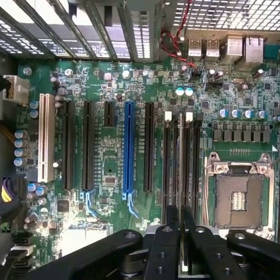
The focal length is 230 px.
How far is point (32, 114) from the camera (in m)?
0.225
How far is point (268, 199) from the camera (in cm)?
24.3
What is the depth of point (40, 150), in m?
0.219
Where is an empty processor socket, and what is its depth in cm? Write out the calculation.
Pixel: (238, 195)
Opposite edges: (216, 202), (261, 202)
Size in pixels = 261 − 216 = 45 px
Real size ≈ 4.8 cm
Depth = focal length × real size ÷ size in pixels = 230 × 4.8 ÷ 45 = 24.5 cm
